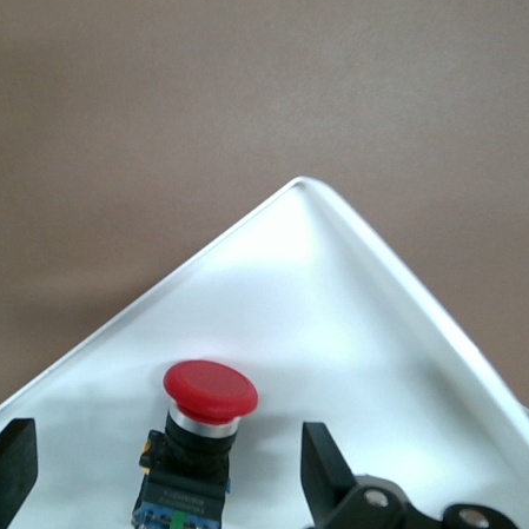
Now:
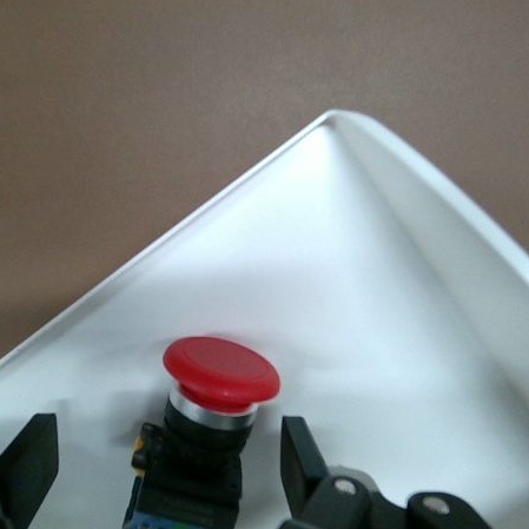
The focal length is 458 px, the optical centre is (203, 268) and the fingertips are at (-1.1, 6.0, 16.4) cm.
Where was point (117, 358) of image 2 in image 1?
[130, 375]
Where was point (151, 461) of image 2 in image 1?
[154, 461]
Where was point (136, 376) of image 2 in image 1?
[144, 391]
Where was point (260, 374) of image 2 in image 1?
[242, 393]
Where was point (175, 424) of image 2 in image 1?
[173, 433]
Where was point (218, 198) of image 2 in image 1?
[210, 248]
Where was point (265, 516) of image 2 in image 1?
[250, 507]
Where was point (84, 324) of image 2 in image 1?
[102, 349]
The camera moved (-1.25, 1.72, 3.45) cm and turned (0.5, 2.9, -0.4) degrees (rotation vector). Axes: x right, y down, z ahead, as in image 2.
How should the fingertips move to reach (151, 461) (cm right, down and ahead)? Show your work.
In image 1: (154, 461)
Lens distortion: small
Without the rotation = (154, 461) rotated by (-0.5, -2.9, 0.4) degrees = (129, 467)
Shift in x = 129 - 151 = -22 px
Pixels from centre = 129 - 203 = -74 px
Depth = (focal length * move right - pixels from centre * move ahead) / shift = (458 * (-1.25) - (-74) * 3.45) / (-22) = (-572.5 - (-255.3)) / (-22) = -317.2 / (-22) = 14.4 cm
Right of the camera = (x - centre x) * depth / focal length = (151 - 203) * 14.4 / 458 = -1.6 cm
Down from the camera = (y - centre y) * depth / focal length = (461 - 268) * 14.4 / 458 = 6.1 cm
Offset = (right, down, depth) - fingertips = (-1.6, 6.1, 14.4) - (-1.1, 6.0, 16.4) = (-0.5, 0.1, -2.0) cm
Would closing now pinch that exact spot? yes
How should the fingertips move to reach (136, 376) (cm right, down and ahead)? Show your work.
In image 1: (144, 391)
Lens distortion: small
Without the rotation = (144, 391) rotated by (-0.5, -2.9, 0.4) degrees = (119, 396)
Shift in y = 396 - 376 = 20 px
Pixels from centre = 396 - 268 = 128 px
Depth = (focal length * move down - pixels from centre * move ahead) / shift = (458 * 1.72 - 128 * 3.45) / 20 = (787.76 - 441.6) / 20 = 346.16 / 20 = 17.3 cm
Right of the camera = (x - centre x) * depth / focal length = (136 - 203) * 17.3 / 458 = -2.5 cm
Down from the camera = (y - centre y) * depth / focal length = (376 - 268) * 17.3 / 458 = 4.1 cm
Offset = (right, down, depth) - fingertips = (-2.5, 4.1, 17.3) - (-1.1, 6.0, 16.4) = (-1.4, -1.9, 0.9) cm
Would closing now pinch that exact spot? maybe
